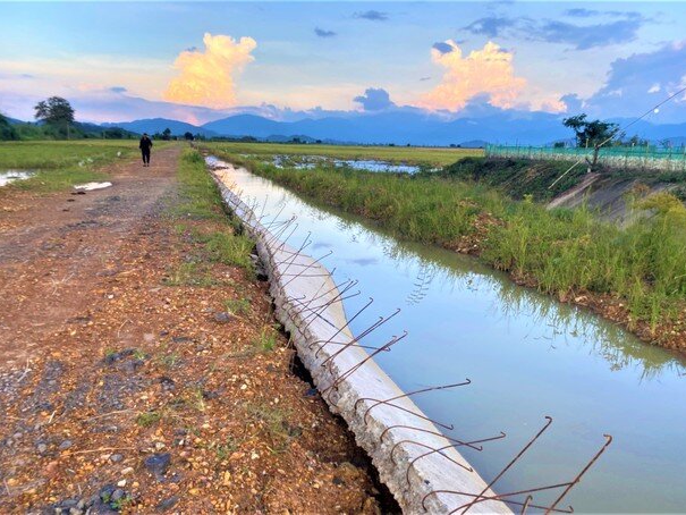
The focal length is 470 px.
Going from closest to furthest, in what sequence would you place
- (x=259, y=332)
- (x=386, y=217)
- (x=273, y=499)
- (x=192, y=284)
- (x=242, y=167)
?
(x=273, y=499) → (x=259, y=332) → (x=192, y=284) → (x=386, y=217) → (x=242, y=167)

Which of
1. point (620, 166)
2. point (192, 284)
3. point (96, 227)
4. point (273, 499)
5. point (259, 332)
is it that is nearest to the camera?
point (273, 499)

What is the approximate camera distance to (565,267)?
7.02 meters

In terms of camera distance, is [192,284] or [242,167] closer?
[192,284]

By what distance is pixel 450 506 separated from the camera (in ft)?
7.67

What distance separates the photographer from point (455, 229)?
33.4 ft

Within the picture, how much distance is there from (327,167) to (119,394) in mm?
20113

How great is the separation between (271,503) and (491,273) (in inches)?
269

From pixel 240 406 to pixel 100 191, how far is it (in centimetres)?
1168

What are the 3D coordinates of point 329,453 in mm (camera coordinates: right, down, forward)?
(-90, 1290, 3068)

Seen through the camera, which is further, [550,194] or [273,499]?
[550,194]

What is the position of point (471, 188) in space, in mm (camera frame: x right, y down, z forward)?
(3944, -2112, 14340)

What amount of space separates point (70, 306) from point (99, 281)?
79 cm

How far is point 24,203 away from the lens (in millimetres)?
10084

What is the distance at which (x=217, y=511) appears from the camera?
2.27 meters

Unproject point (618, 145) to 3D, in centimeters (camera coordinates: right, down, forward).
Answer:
(1300, -527, 2202)

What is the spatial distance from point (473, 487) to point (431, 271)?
6092 millimetres

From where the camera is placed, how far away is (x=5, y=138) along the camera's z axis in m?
46.0

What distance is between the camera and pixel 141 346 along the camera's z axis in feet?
12.5

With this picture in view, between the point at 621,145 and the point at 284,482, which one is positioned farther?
the point at 621,145

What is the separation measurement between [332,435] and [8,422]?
201 cm

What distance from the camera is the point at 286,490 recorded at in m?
2.50

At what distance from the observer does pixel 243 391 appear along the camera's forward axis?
331 cm
